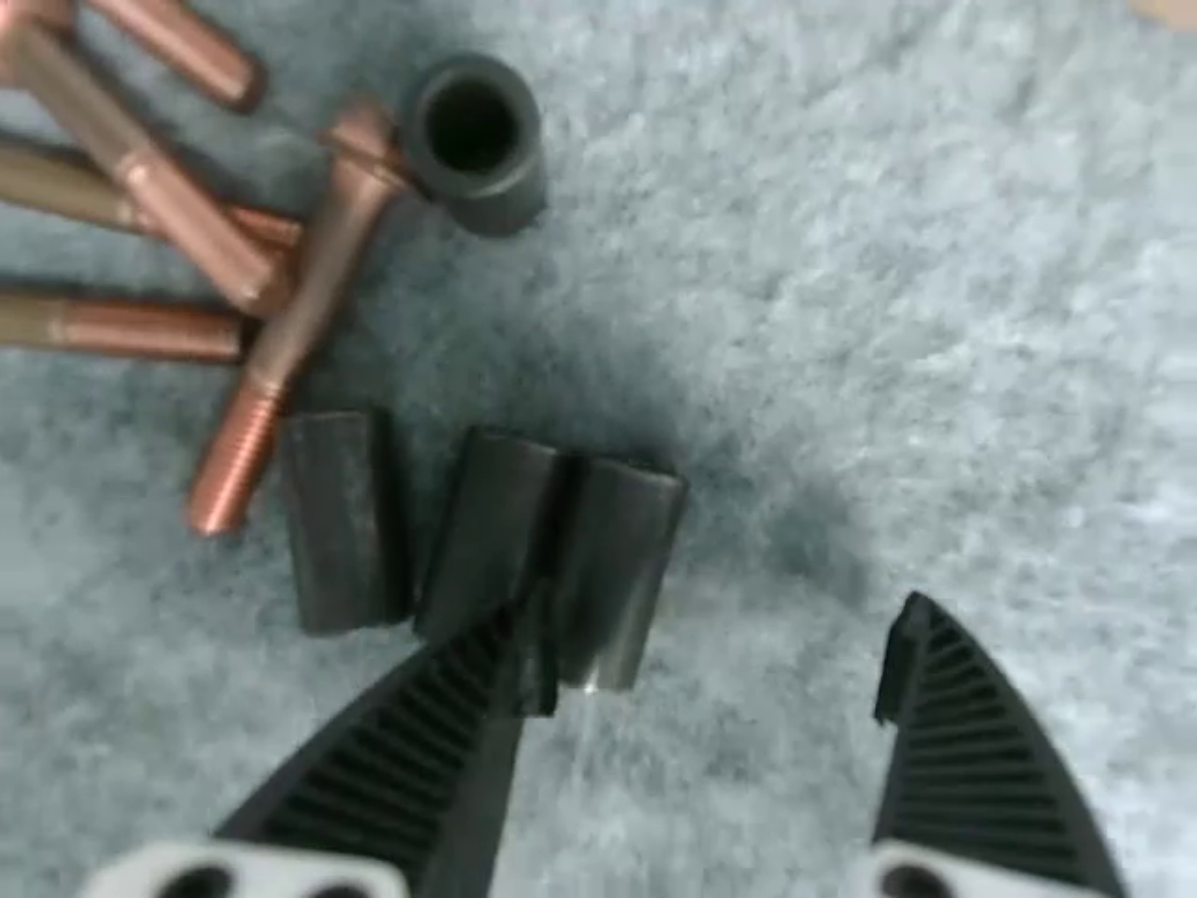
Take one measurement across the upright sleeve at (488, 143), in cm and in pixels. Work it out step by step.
True size ~ 1.8 cm
Edge pixels: (399, 152), (541, 139)
Size in the image = sqrt((541 - 399)**2 + (152 - 139)**2) = 143 px
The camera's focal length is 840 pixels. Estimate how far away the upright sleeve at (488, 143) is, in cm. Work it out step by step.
Distance from the camera = focal length * true size / size in the image = 840 * 1.8 / 143 = 10.6 cm
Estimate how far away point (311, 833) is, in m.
0.079
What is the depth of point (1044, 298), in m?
0.131
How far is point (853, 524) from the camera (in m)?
0.134
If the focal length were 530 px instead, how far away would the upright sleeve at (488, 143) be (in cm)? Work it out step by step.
Distance from the camera = focal length * true size / size in the image = 530 * 1.8 / 143 = 6.7 cm
